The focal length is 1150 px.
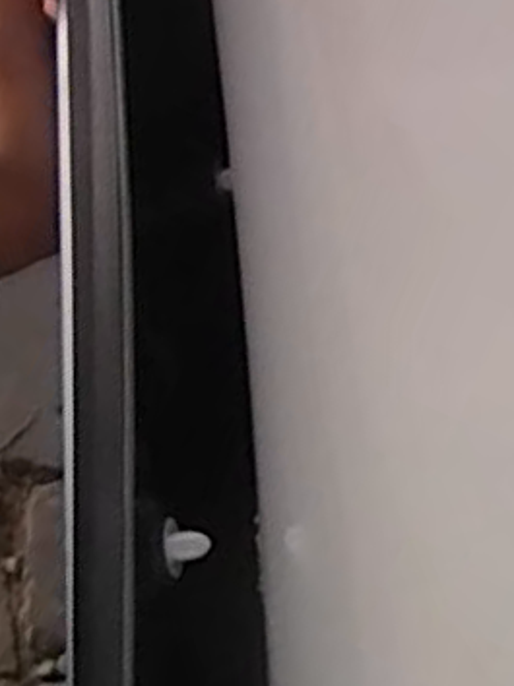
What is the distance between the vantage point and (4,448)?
2.377 ft

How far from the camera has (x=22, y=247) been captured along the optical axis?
0.403 m

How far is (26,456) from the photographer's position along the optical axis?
2.379 ft

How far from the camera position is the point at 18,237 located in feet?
1.307

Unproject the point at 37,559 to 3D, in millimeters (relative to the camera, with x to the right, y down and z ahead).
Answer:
(-137, 134, 708)

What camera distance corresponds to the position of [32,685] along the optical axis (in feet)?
2.252

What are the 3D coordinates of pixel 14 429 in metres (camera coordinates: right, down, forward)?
(-0.156, 0.055, 0.727)

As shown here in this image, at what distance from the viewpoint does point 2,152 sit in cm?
37.7

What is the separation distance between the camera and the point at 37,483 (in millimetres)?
722

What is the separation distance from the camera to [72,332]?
0.314 m

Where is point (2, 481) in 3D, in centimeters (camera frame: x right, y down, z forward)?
(-16.2, 8.8, 72.0)

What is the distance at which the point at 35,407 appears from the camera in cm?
73.1
